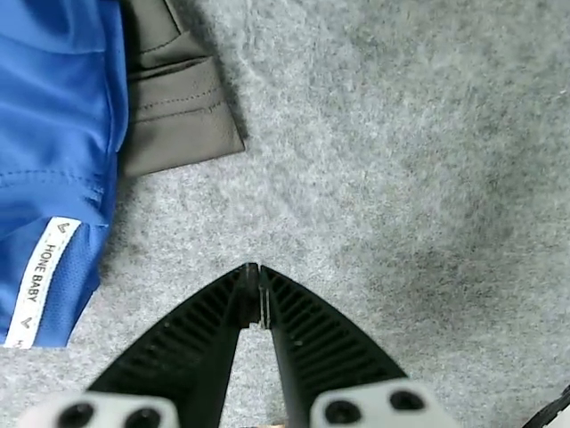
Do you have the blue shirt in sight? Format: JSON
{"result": true}
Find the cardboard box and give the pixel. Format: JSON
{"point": null}
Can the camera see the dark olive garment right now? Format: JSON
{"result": true}
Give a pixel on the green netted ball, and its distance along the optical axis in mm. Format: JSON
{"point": null, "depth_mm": null}
